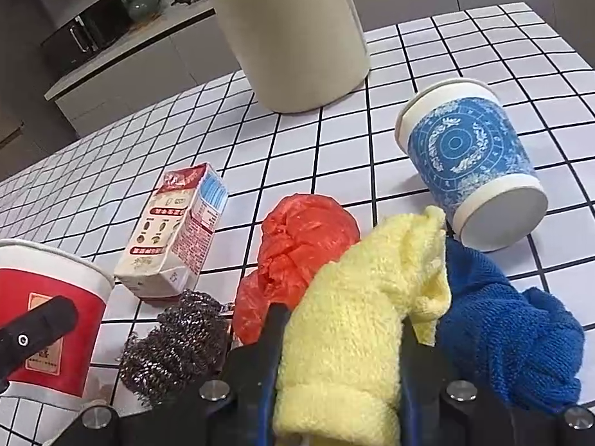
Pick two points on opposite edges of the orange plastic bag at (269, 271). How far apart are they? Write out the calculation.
True size ~ 8.3 cm
Endpoints: (233, 310), (337, 202)
Apparent size = sqrt((337 - 233)**2 + (310 - 202)**2) = 150 px
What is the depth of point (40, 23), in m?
1.764
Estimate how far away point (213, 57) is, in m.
1.596
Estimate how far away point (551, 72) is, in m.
0.300
